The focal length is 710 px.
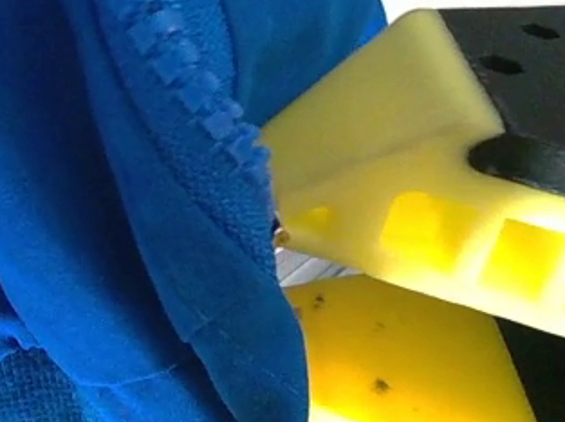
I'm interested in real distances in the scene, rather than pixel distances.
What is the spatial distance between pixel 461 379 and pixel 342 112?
5.5 cm

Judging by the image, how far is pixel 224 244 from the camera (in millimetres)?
88

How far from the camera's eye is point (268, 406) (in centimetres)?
8.7

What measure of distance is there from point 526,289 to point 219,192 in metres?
0.040

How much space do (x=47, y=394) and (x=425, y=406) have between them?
0.068 metres

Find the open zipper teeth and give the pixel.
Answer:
[163,20]

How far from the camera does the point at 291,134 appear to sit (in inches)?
4.04

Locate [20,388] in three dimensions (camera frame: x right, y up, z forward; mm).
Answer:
(-48, -33, 129)

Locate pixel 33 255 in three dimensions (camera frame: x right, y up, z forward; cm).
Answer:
(-3.6, -0.6, 10.3)

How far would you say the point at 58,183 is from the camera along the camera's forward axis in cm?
10.4

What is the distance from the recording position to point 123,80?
0.088 metres

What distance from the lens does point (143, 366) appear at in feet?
0.346

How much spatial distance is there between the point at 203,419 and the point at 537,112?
0.064 meters

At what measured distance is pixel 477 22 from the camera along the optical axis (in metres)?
0.108

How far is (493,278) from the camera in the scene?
0.293 feet
